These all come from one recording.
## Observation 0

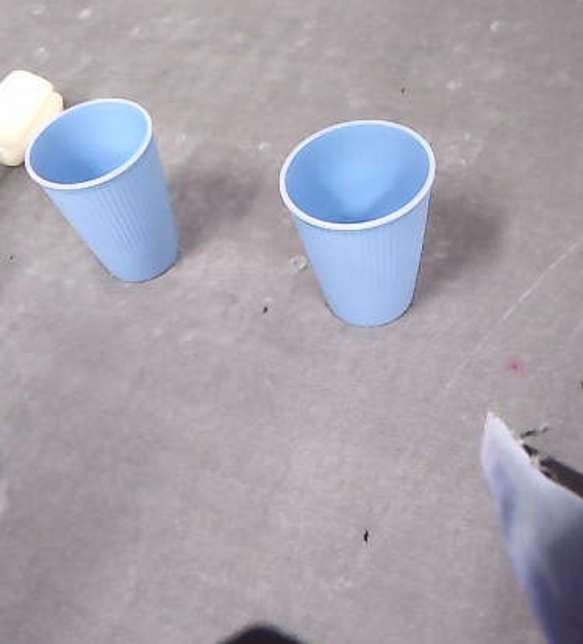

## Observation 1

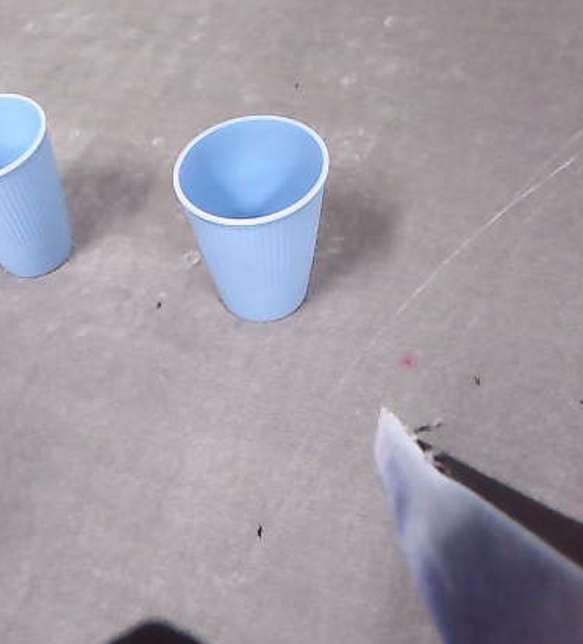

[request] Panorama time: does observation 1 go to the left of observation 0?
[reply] No
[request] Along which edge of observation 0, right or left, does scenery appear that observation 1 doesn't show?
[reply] Left
